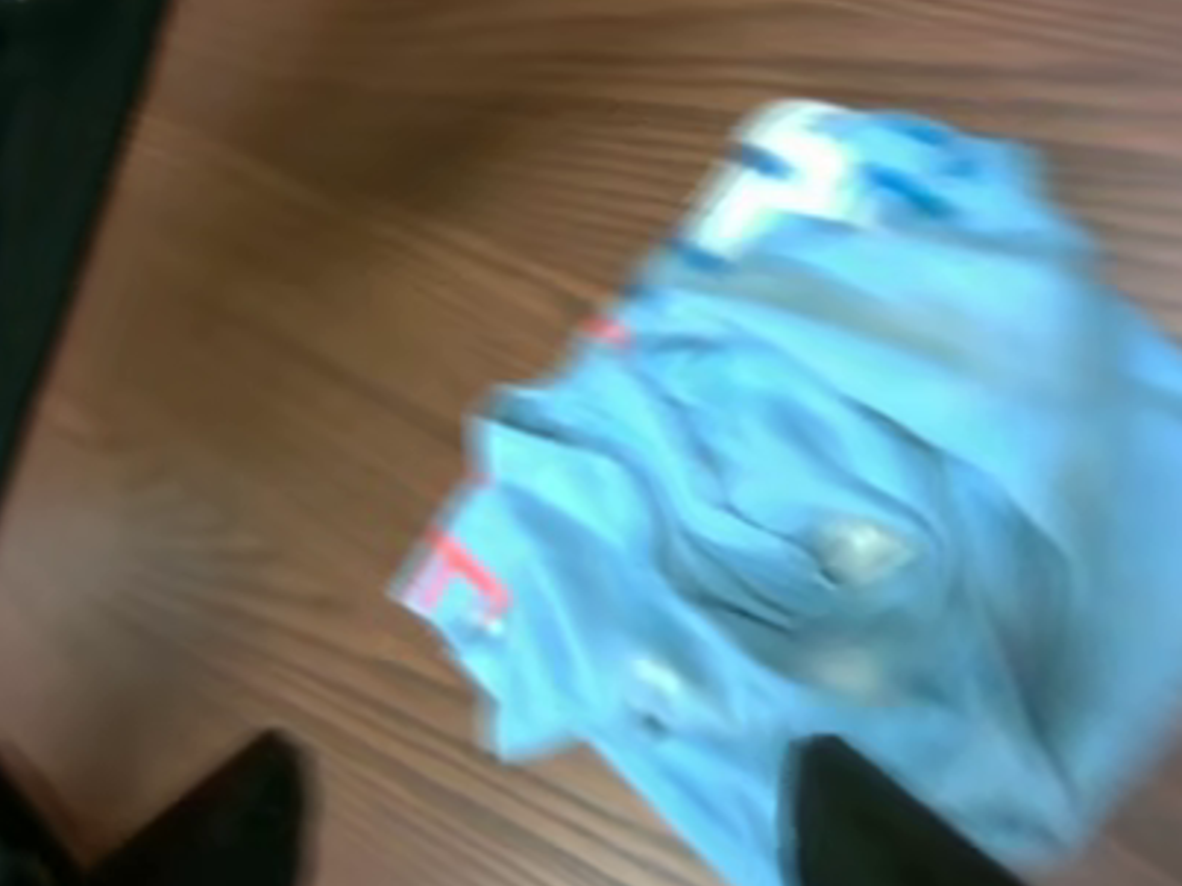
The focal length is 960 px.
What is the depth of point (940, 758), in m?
0.257
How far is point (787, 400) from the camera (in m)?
0.268
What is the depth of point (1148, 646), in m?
0.262
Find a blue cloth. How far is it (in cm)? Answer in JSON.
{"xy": [878, 509], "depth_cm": 25.5}
